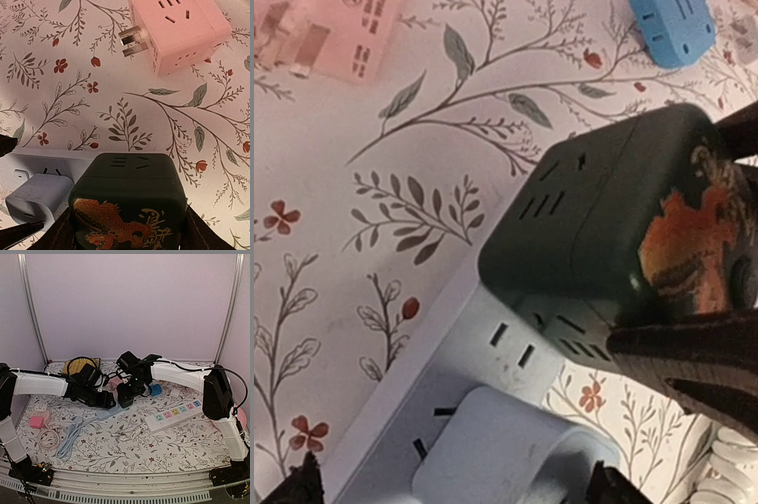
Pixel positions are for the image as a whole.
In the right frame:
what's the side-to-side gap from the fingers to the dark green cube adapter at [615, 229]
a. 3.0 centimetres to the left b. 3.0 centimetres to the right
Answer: b
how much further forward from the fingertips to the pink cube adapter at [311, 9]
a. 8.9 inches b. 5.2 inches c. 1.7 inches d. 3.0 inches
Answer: d
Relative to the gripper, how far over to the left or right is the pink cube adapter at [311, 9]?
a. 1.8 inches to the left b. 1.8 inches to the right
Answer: a
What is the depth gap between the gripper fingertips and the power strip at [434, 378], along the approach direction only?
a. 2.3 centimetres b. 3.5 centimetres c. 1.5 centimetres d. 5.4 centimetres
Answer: b
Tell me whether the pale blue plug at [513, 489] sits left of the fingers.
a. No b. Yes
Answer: a
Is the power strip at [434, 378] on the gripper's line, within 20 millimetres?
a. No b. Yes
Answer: b
